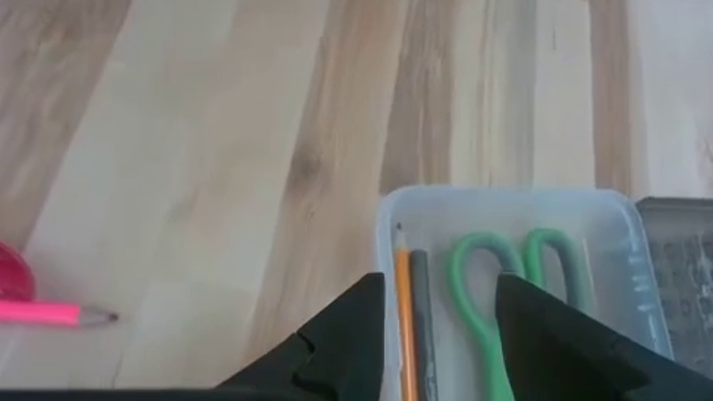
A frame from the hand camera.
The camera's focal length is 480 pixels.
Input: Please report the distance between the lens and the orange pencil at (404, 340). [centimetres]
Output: 21 centimetres
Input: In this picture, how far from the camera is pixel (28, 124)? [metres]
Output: 0.20 metres
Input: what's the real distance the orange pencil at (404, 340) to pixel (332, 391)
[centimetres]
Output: 15 centimetres
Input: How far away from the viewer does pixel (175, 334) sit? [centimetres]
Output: 19 centimetres
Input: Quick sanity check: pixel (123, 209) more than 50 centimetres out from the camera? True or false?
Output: False
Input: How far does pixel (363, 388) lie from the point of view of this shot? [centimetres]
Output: 8 centimetres
